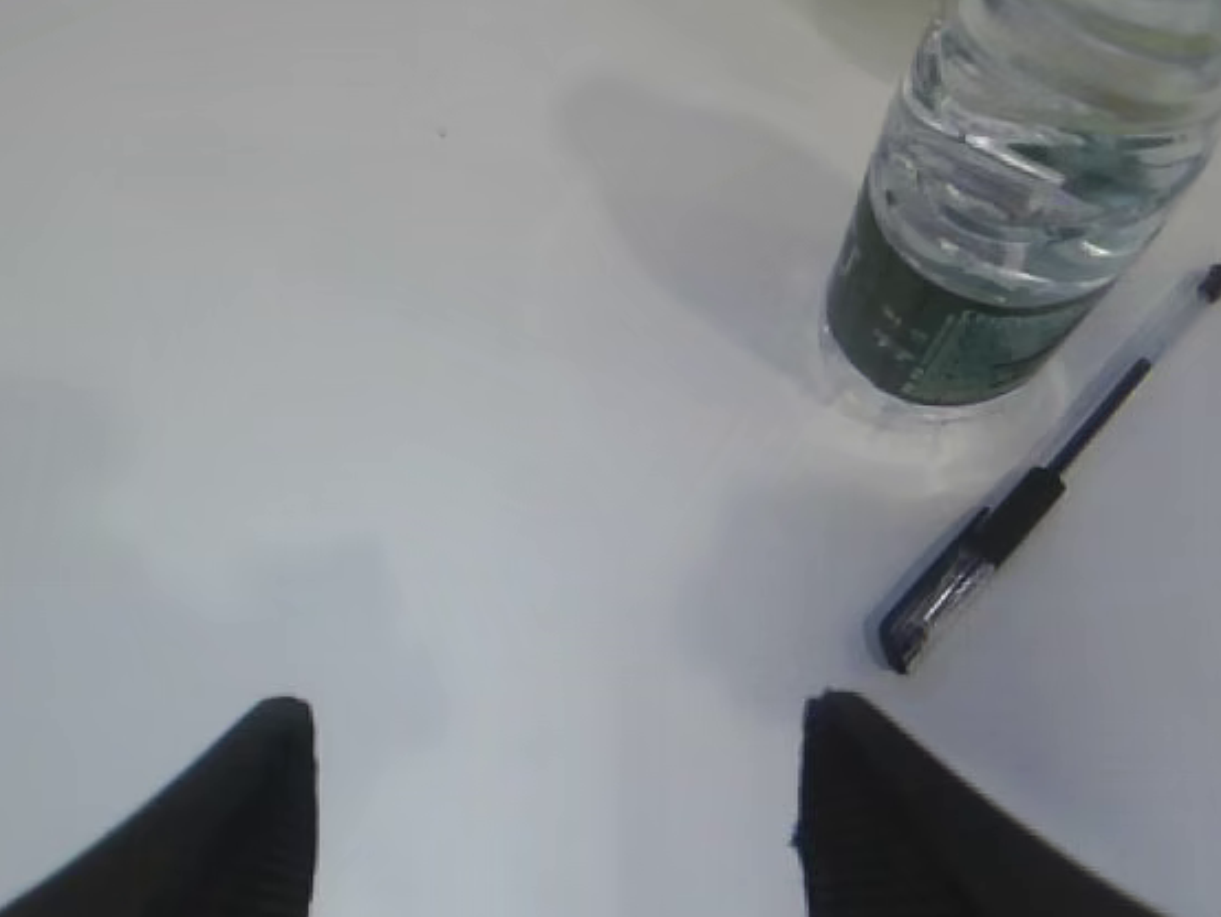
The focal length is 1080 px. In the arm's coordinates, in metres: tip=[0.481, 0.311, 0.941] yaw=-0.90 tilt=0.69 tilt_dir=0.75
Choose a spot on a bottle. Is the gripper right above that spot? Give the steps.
Bottle: at (1052, 124)
Where the gripper would land: (589, 811)
Offset right in the picture: about 0.083 m
Offset up in the picture: about 0.111 m
Picture right, in the arm's axes = (cos(yaw), sin(yaw)) = (cos(-0.90), sin(-0.90)) = (0.622, -0.783)
Picture up, in the arm's axes = (-sin(yaw), cos(yaw)) = (0.783, 0.622)
Move = offset right * picture right + offset up * picture up = 0.083 * (0.622, -0.783) + 0.111 * (0.783, 0.622) = (0.139, 0.004) m
Target = tip + move = (0.481, 0.311) + (0.139, 0.004) = (0.620, 0.315) m
Length of the move = sqrt(0.139^2 + 0.004^2) = 0.139 m
Lined up (within 0.02 m)? 0.139 >= 0.02, so no
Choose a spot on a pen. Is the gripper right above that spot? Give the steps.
Pen: at (992, 532)
Where the gripper would land: (589, 811)
Offset right in the picture: about 0.108 m
Offset up in the picture: about 0.071 m
Picture right, in the arm's axes = (cos(yaw), sin(yaw)) = (cos(-0.90), sin(-0.90)) = (0.622, -0.783)
Picture up, in the arm's axes = (-sin(yaw), cos(yaw)) = (0.783, 0.622)
Move = offset right * picture right + offset up * picture up = 0.108 * (0.622, -0.783) + 0.071 * (0.783, 0.622) = (0.123, -0.040) m
Target = tip + move = (0.481, 0.311) + (0.123, -0.040) = (0.604, 0.271) m
Length of the move = sqrt(0.123^2 + (-0.040)^2) = 0.129 m
Lined up (within 0.02 m)? 0.129 >= 0.02, so no
